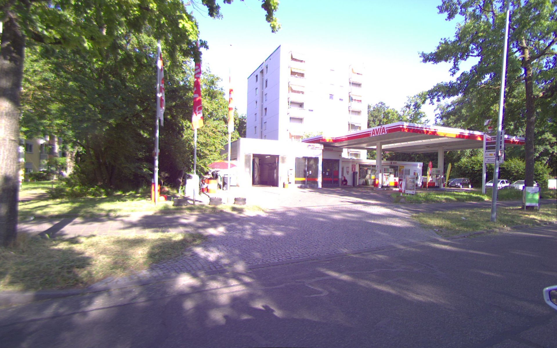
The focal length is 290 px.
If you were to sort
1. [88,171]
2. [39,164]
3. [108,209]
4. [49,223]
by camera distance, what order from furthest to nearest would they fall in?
[39,164]
[88,171]
[108,209]
[49,223]

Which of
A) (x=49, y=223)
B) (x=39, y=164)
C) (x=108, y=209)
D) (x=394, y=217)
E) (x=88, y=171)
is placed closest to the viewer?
(x=49, y=223)

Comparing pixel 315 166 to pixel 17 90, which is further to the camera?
pixel 315 166

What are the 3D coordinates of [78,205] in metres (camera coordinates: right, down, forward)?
(-7.43, 1.03, 10.49)

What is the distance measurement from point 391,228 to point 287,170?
19202mm

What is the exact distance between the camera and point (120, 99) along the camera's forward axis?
13.6m

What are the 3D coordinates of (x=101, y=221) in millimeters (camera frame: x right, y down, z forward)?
(-5381, 1309, 8575)

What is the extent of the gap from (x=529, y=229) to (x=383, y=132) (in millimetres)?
14663

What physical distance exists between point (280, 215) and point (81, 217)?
6.60m

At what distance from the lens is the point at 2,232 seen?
4801 millimetres

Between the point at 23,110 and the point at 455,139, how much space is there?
31.6 metres

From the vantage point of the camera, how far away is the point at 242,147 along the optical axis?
26306mm

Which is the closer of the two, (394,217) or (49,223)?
(49,223)

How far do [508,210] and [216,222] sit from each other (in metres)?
13.1

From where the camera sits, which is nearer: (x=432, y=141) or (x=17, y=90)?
(x=17, y=90)

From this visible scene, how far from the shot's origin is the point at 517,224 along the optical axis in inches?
409

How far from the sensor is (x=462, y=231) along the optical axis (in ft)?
29.2

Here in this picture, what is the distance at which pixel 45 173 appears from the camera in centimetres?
4083

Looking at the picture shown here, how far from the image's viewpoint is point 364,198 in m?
18.2

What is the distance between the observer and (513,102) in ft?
54.2

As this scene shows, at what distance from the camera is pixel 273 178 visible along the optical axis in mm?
30621

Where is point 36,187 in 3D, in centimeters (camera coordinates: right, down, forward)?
(-1870, 85, 2187)

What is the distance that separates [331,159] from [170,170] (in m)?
18.2
